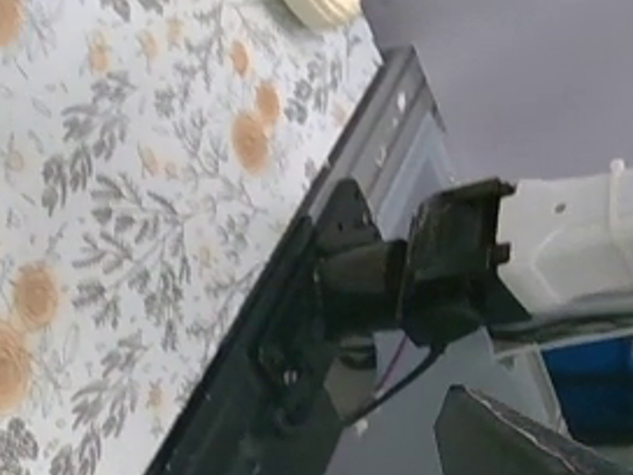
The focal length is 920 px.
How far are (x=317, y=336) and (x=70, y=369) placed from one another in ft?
0.763

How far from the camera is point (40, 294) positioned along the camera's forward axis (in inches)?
16.47

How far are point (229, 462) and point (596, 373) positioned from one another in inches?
96.81

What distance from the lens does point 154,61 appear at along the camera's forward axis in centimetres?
52.4

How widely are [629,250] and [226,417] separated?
24.0 centimetres

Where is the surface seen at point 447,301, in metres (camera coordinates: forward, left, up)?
(0.573, -0.078, -0.040)

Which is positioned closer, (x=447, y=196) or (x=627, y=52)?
(x=447, y=196)

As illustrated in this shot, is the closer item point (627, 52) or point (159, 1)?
point (159, 1)

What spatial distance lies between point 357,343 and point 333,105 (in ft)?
0.593

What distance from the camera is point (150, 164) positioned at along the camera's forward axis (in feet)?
1.659

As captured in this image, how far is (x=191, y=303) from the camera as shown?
52.0cm

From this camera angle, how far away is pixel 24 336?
0.407 metres

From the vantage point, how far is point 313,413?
0.616 metres

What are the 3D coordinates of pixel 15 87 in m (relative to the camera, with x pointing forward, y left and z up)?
(0.425, 0.144, 0.072)

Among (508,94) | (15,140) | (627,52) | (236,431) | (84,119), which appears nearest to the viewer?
(15,140)

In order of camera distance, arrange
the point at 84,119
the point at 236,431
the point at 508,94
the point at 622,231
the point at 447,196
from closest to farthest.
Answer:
the point at 84,119, the point at 622,231, the point at 236,431, the point at 447,196, the point at 508,94

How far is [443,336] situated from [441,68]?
0.335m

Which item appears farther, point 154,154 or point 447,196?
point 447,196

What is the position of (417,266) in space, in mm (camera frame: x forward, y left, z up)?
(581, -61, -19)

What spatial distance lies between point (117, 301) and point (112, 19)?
15.5cm

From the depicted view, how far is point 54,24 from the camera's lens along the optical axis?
1.491 feet

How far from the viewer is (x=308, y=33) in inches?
27.10

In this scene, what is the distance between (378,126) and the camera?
775 millimetres
